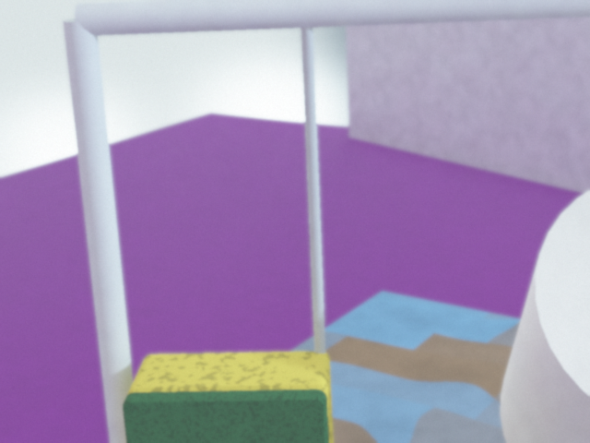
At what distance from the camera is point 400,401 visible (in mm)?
811

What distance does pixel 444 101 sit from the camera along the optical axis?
501.8 cm

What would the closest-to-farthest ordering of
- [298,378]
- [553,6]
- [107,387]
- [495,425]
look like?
[553,6] < [298,378] < [107,387] < [495,425]

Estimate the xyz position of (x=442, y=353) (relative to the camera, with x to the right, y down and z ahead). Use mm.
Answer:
(127, 114, 889)

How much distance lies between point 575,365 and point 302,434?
0.282ft

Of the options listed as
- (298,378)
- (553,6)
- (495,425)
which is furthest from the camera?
(495,425)

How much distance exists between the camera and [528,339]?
0.321 metres

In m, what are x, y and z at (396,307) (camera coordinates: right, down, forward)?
(0.098, 0.083, 0.991)

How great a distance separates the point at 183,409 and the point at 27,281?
3540 mm

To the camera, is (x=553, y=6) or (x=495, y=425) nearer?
(x=553, y=6)

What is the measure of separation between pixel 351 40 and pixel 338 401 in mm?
4793

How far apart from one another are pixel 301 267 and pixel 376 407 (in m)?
2.937

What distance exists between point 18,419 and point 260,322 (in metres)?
0.851

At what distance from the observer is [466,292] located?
11.288 feet

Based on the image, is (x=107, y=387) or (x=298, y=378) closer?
(x=298, y=378)

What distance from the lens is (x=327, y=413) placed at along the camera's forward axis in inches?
12.70

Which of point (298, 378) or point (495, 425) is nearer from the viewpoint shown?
point (298, 378)

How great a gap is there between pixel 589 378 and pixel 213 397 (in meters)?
0.112

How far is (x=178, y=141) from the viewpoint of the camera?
5.751 m

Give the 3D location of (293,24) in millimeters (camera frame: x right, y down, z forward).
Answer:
(0, -59, 311)

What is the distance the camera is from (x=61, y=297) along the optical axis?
3.559m

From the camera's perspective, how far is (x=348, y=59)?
552.6 cm

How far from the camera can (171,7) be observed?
31.1 cm
